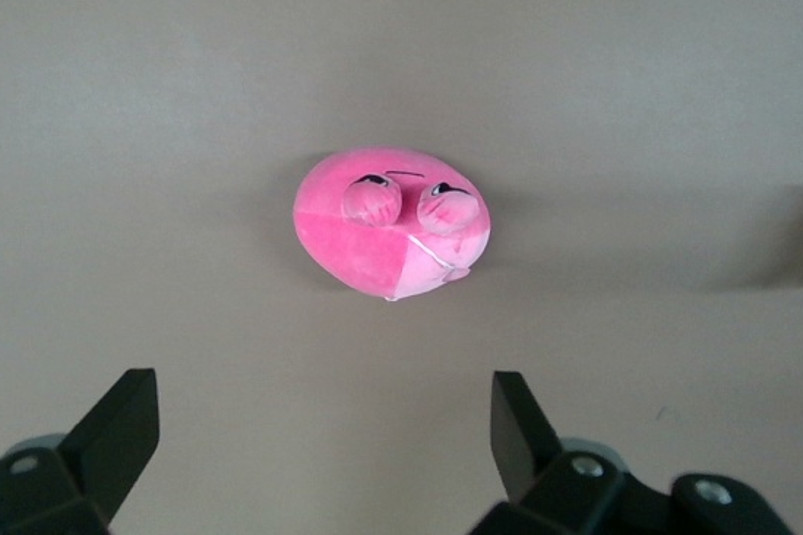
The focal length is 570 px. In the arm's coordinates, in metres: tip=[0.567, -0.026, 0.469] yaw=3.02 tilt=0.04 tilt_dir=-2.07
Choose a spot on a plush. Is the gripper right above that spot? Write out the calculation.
Plush: at (389, 219)
Spot straight below the gripper: (343, 240)
Offset right in the picture ≈ 0.037 m
Offset up in the picture ≈ 0.026 m
Picture right, in the arm's axes = (cos(yaw), sin(yaw)) = (cos(3.02), sin(3.02)) = (-0.993, 0.121)
Picture up, in the arm's axes = (-sin(yaw), cos(yaw)) = (-0.121, -0.993)
Move = offset right × picture right + offset up × picture up = 0.037 × (-0.993, 0.121) + 0.026 × (-0.121, -0.993) = (-0.040, -0.021) m
New position = tip + move = (0.567, -0.026) + (-0.040, -0.021) = (0.527, -0.047) m
Length of the move = √((-0.040)² + (-0.021)²) = 0.045 m
Lined up (within 0.02 m)? 0.045 ≥ 0.02, so no
